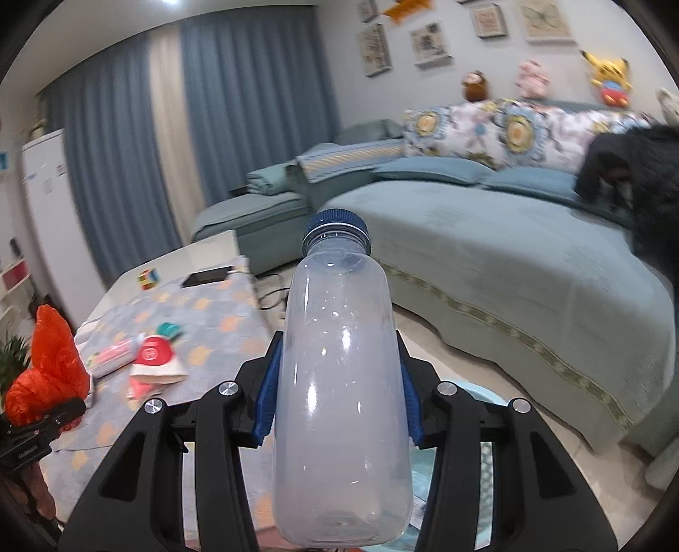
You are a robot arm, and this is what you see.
What's the camera depth reading for pixel [325, 97]?
2.27 meters

depth of pixel [424, 139]
1.23 meters

checking depth order, pixel [295, 136] or pixel [472, 151] nearer the camera?
pixel [472, 151]

What's the depth of pixel [450, 303] in this frame?
0.73 meters

